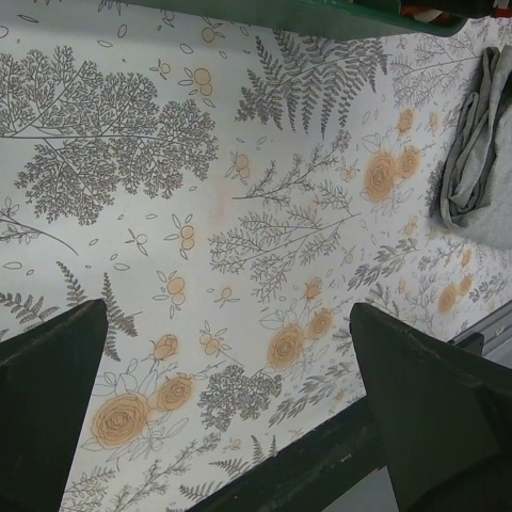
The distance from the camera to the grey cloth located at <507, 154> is 426 mm.
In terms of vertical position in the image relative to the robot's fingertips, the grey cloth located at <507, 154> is further up.
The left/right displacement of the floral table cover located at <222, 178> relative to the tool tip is 6 mm to the left.
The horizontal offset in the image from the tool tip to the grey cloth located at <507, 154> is 283 mm to the right.
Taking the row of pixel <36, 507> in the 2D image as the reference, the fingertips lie above it.
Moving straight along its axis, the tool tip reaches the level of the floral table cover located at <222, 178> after 138 mm.
